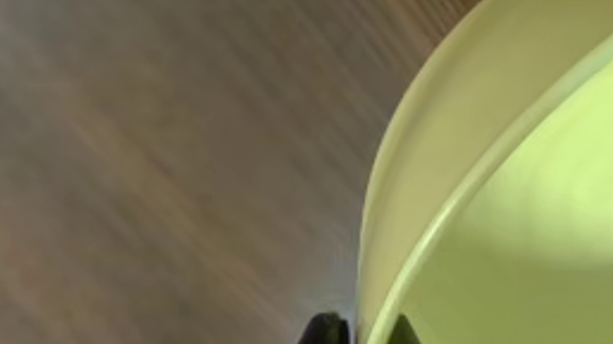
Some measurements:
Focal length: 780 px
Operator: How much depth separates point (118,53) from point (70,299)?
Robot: Estimated 3.6 cm.
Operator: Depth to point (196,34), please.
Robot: Roughly 17.8 cm.
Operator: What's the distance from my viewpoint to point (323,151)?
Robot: Approximately 18.6 cm.
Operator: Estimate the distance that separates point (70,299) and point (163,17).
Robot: The distance is about 8.6 cm.
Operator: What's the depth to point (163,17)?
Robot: 17.7 cm.
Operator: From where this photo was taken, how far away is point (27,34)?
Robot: It's about 18.4 cm away.
